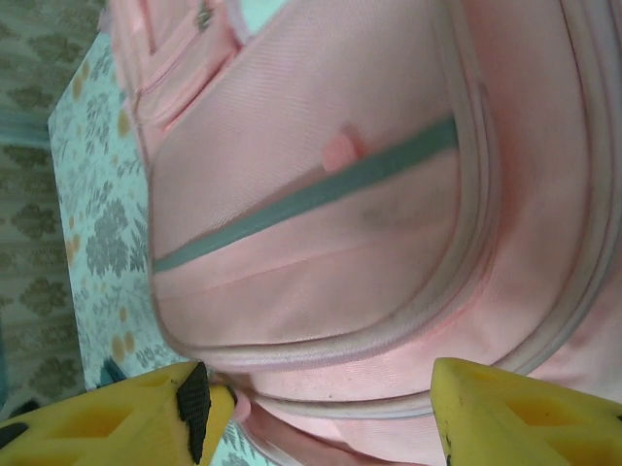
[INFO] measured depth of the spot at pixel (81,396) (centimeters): 7.2
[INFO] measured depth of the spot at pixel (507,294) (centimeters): 12.7
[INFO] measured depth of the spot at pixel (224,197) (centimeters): 20.8
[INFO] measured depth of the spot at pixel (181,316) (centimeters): 22.6
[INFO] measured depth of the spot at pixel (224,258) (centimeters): 20.4
